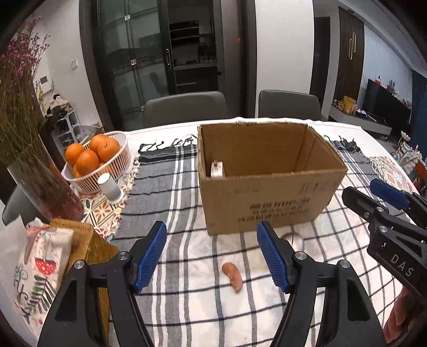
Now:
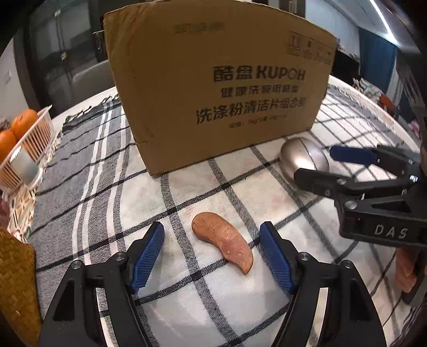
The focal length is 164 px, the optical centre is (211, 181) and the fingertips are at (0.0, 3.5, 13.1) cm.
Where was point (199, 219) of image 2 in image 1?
[225, 265]
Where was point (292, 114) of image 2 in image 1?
[298, 216]
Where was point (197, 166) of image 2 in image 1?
[233, 235]
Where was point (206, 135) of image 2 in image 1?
[242, 225]
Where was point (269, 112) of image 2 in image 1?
[280, 217]
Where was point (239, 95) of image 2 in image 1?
[262, 213]
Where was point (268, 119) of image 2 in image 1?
[280, 219]
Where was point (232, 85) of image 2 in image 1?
[258, 210]
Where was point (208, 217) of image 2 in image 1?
[229, 264]
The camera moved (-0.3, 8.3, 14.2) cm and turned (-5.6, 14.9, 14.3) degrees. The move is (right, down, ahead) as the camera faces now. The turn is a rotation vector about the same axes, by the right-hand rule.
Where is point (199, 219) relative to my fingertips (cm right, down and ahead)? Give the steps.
In image 1: (225, 265)
Lens distortion: too large to triangulate
Depth by eye ≈ 11.7 cm
Right of the camera = (x − centre x) × depth ÷ focal length = (199 − 211) × 11.7 ÷ 164 = -0.9 cm
Down from the camera = (y − centre y) × depth ÷ focal length = (219 − 181) × 11.7 ÷ 164 = 2.7 cm
Offset = (right, down, depth) − fingertips = (-0.9, 2.7, 11.7) − (0.0, 3.5, 13.1) = (-0.9, -0.8, -1.4) cm
Between the fingers? maybe
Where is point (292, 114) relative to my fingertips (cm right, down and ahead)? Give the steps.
In image 1: (298, 216)
Lens distortion: too large to triangulate
Depth by eye ≈ 16.4 cm
Right of the camera ≈ 9.4 cm
Down from the camera ≈ -7.8 cm
Offset = (right, down, depth) − fingertips = (9.4, -7.8, 16.4) − (0.0, 3.5, 13.1) = (9.4, -11.3, 3.3) cm
Between the fingers? no
